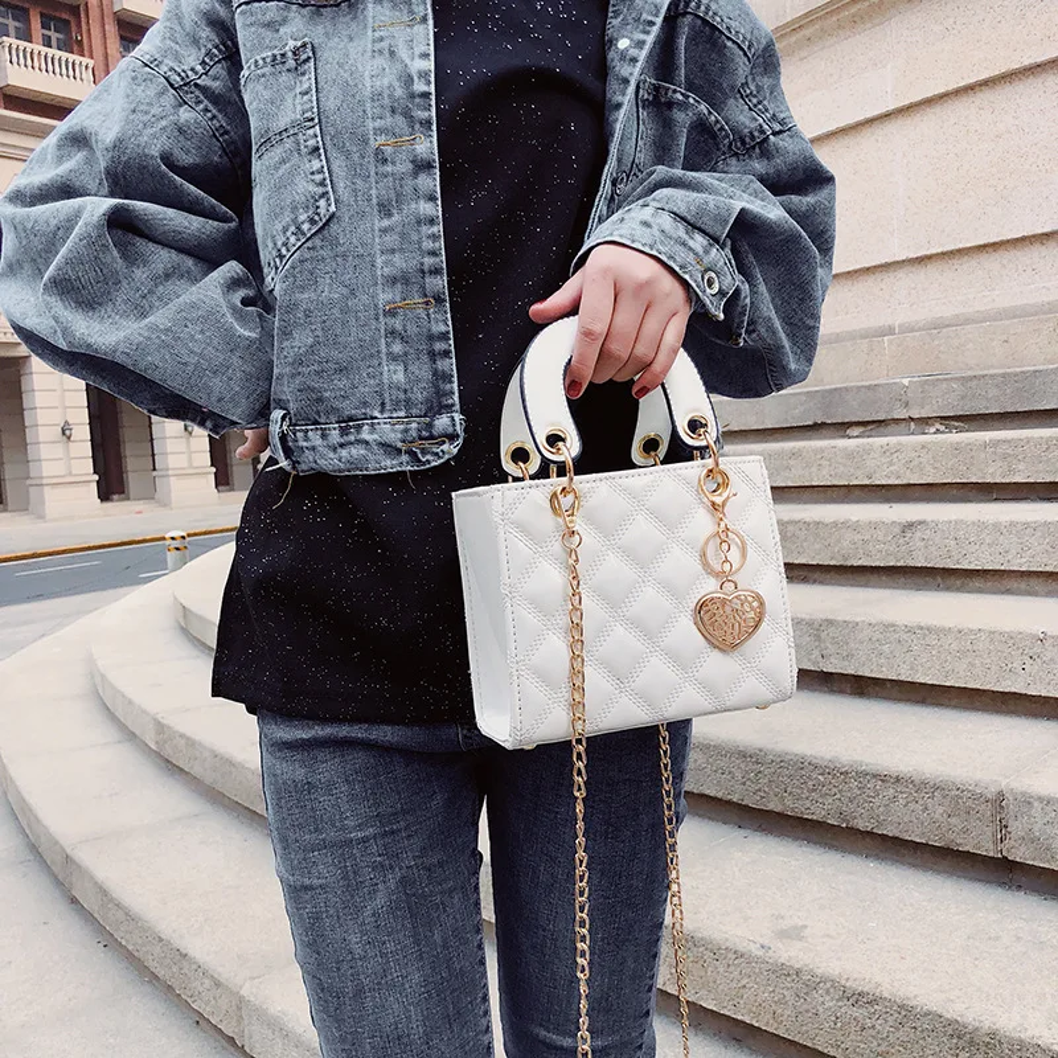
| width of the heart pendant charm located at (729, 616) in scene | 4.7 cm |
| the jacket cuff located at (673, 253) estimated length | 11.2 cm |
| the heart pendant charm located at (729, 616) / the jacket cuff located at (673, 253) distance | 24.6 cm |
